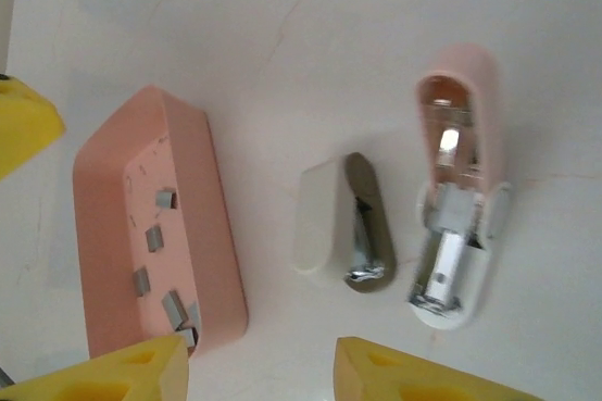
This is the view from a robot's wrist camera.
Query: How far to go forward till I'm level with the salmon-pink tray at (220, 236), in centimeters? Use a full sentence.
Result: Depth-wise, along the approach, the salmon-pink tray at (220, 236) lies in front of the fingers by 16.1 centimeters.
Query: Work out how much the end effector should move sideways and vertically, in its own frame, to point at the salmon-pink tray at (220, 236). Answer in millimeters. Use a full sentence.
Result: In the gripper's frame, pointing the fingers straight at the salmon-pink tray at (220, 236) calls for a shift of 25 millimeters to the left and 66 millimeters down.
